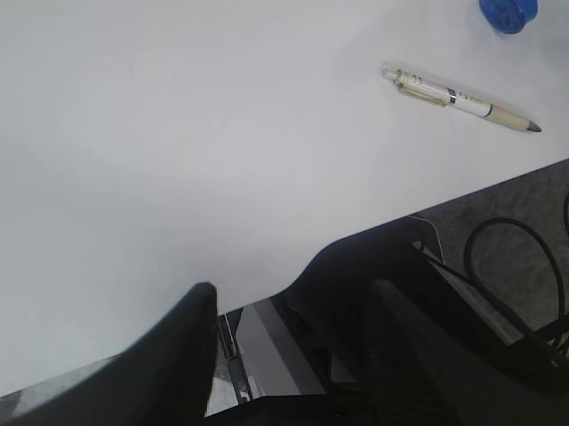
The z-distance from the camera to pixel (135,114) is 30.7 centimetres.
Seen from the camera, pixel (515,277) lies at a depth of 127.7 centimetres.
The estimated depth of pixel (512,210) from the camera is 122.2 centimetres.
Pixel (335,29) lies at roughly 33.5 centimetres from the camera.
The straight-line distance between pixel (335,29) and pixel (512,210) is 107.8 centimetres.
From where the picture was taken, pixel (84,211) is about 30.3 centimetres away.
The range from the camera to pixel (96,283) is 30.8 centimetres.
